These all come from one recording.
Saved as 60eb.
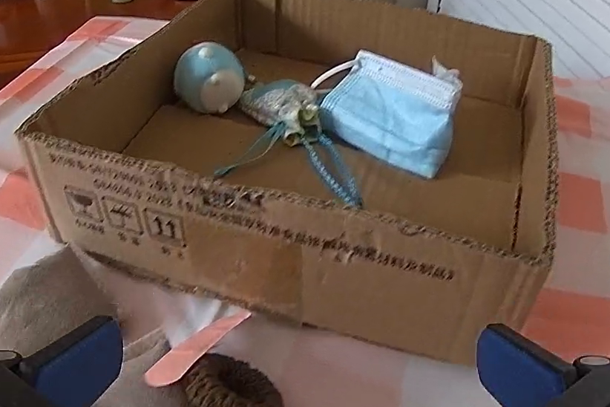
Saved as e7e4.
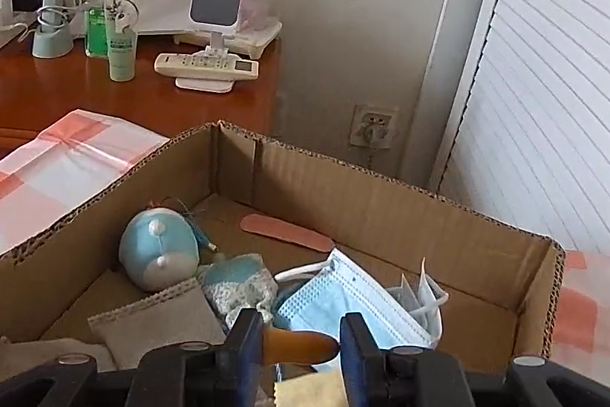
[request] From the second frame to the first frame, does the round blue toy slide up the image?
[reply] Yes.
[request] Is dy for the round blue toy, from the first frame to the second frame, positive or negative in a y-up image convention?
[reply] Negative.
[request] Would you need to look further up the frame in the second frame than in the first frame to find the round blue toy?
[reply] No.
